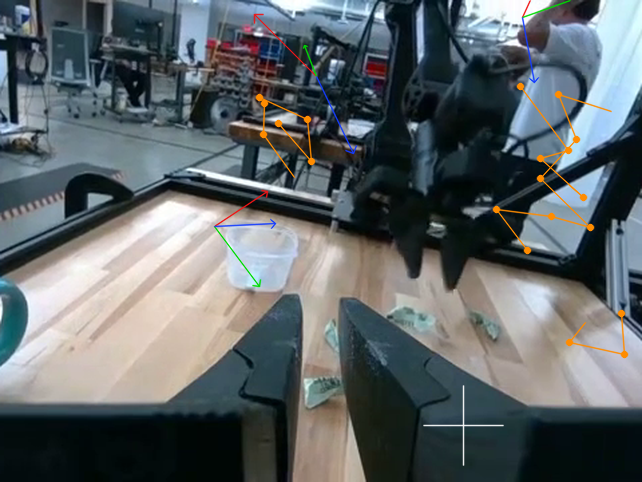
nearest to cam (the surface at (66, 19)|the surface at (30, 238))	surface at (30, 238)
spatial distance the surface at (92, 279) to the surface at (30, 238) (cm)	10.5
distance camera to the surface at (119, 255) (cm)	50.9
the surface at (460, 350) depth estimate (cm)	47.0
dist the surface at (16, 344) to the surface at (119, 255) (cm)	22.4
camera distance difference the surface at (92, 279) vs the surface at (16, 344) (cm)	15.4
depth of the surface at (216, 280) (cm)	50.2
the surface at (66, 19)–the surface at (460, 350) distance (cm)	550.1
